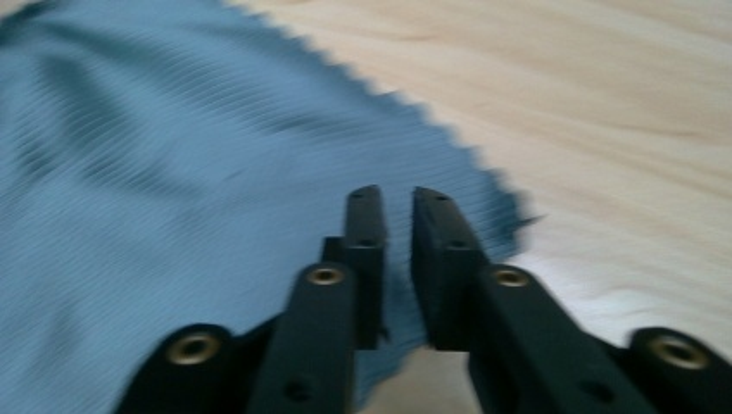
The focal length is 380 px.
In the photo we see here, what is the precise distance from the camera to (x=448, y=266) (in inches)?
2.92

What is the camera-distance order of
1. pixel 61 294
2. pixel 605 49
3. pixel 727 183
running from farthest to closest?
pixel 605 49, pixel 727 183, pixel 61 294

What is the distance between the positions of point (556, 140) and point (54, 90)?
206mm

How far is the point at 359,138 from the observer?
0.414 feet

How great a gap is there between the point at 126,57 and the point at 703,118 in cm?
23.7

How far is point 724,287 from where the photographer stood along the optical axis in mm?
112

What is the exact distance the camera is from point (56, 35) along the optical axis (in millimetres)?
179

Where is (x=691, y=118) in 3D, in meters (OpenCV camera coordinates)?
(0.122, -0.033, 0.140)

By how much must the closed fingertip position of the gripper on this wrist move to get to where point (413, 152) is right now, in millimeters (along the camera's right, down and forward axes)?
(7, -24, 9)

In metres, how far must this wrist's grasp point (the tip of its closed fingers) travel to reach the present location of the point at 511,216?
0.037

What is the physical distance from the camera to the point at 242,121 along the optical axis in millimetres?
138

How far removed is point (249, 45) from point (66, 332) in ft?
0.411

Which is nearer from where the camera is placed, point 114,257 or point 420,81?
point 114,257

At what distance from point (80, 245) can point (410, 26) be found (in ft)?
0.501

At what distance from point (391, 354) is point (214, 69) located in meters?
0.129

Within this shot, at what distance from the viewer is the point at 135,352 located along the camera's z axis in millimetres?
96

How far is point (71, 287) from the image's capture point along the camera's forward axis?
10.2cm

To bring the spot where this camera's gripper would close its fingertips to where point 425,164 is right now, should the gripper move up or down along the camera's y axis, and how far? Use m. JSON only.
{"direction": "up", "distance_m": 0.020}

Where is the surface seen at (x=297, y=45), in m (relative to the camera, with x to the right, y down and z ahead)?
(-0.031, -0.073, 0.169)

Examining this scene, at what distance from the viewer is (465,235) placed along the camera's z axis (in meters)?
0.079

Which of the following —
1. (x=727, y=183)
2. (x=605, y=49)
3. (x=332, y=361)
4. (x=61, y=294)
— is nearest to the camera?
(x=332, y=361)

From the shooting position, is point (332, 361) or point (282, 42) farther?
point (282, 42)

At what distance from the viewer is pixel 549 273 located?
0.385 ft

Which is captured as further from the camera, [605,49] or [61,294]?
[605,49]

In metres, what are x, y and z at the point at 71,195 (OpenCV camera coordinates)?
(-0.095, -0.004, 0.121)

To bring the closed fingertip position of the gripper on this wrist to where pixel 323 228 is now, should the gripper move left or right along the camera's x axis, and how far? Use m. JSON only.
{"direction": "left", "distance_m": 0.021}

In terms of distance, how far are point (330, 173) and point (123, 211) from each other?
0.066 m
